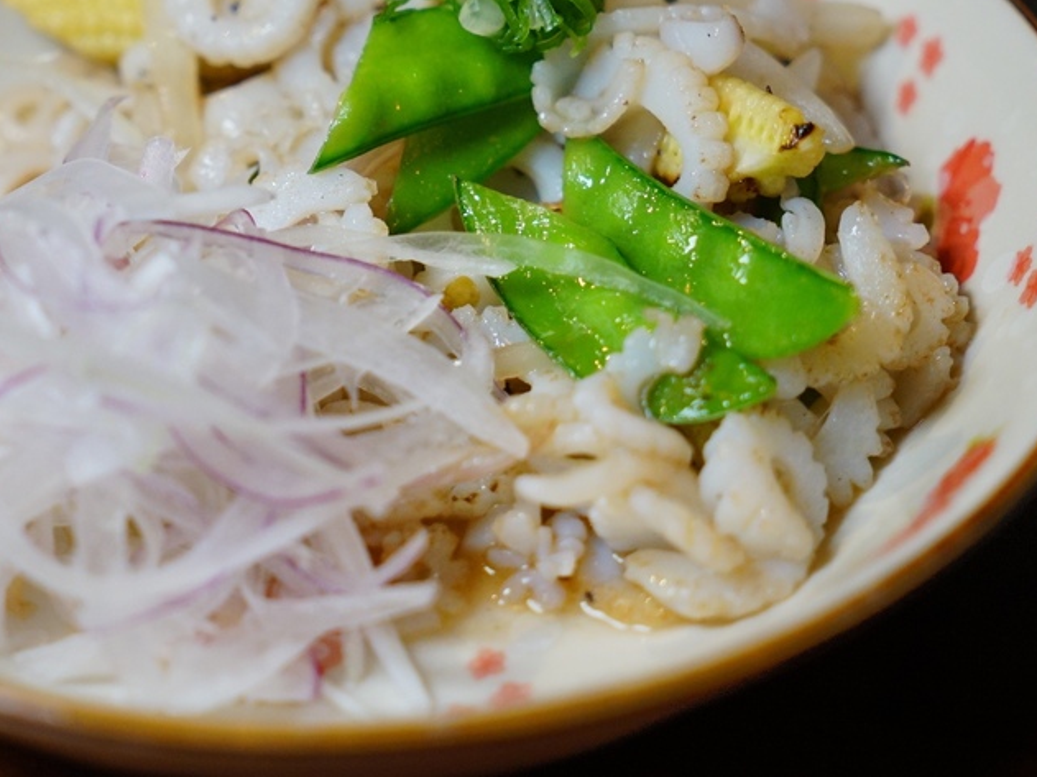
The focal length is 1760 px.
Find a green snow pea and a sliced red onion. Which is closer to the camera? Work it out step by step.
Green snow pea: at (602, 314), depth ≈ 22.0 cm
Sliced red onion: at (138, 434), depth ≈ 19.4 cm
Depths: 19.4 < 22.0
Answer: sliced red onion
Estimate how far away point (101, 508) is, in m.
0.198
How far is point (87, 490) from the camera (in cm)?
19.7
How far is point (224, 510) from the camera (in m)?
0.201
